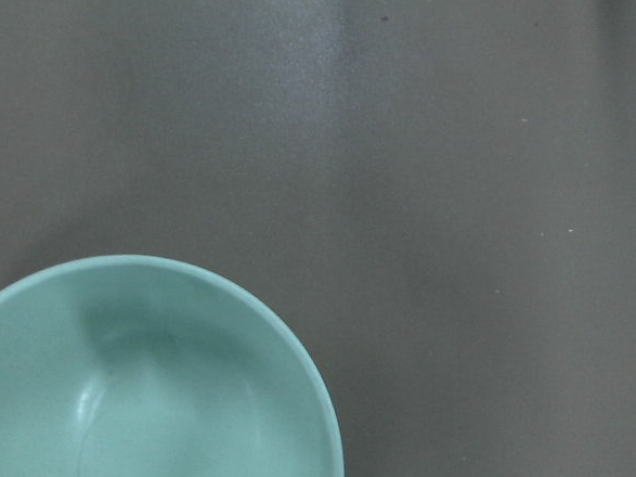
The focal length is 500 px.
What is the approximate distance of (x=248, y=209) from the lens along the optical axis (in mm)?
213

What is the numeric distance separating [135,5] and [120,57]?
0.080 ft

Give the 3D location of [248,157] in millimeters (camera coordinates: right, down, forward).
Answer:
(-30, -35, 215)

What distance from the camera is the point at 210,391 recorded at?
0.20 meters

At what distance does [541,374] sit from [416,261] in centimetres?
7.1

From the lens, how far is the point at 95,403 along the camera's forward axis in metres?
0.20

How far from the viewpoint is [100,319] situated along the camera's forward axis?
0.18m

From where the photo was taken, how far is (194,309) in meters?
0.18

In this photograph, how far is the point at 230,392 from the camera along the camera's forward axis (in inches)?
7.81

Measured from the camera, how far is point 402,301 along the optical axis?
21.3cm

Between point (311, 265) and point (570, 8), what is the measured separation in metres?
0.17

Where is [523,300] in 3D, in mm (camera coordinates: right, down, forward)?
(89, 27, 216)

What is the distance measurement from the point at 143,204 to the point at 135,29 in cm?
7.7

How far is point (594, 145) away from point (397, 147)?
0.09 m

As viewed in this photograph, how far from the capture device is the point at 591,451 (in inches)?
8.33

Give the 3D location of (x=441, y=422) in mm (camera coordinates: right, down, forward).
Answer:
(52, 77, 209)

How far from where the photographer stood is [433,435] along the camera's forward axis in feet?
0.69

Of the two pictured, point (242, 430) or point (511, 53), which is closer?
point (242, 430)

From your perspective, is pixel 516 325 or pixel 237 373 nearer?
pixel 237 373

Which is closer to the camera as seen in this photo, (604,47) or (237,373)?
(237,373)

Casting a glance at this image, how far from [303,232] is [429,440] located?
0.10 m
